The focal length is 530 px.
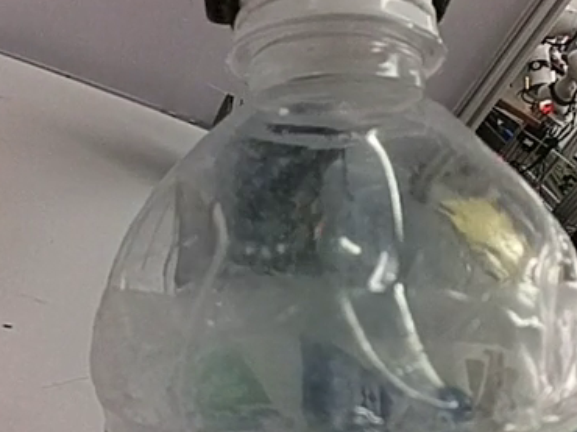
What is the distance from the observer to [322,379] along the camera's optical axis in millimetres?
42

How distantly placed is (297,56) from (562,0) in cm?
68.2

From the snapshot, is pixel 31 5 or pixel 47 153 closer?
pixel 47 153

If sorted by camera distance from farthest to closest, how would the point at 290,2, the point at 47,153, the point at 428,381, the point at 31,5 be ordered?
the point at 31,5 > the point at 47,153 > the point at 290,2 > the point at 428,381

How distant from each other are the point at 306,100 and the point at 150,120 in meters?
0.602

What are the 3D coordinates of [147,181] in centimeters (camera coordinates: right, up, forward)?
(-14.7, 3.7, 54.2)

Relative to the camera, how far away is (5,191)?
440mm

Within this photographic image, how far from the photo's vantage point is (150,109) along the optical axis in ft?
2.145

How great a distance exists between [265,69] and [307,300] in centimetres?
3.3

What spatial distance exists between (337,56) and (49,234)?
16.75 inches

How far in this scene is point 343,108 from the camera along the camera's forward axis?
6.1 centimetres

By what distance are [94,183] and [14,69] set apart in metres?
0.227

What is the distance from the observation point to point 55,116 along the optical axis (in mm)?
554

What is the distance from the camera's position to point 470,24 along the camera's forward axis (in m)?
0.638

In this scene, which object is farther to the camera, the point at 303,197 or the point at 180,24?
the point at 180,24

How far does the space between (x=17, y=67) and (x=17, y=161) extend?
0.188 meters

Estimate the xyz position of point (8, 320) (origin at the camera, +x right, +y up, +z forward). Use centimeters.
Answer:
(-20.7, -7.2, 34.9)

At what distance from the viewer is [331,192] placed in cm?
5.4

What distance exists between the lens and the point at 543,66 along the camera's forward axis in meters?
2.077

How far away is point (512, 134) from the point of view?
2617 millimetres

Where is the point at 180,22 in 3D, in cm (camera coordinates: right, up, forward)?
(-14.0, 24.4, 63.5)

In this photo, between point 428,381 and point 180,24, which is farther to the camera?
point 180,24

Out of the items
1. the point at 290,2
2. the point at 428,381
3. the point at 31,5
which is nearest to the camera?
the point at 428,381
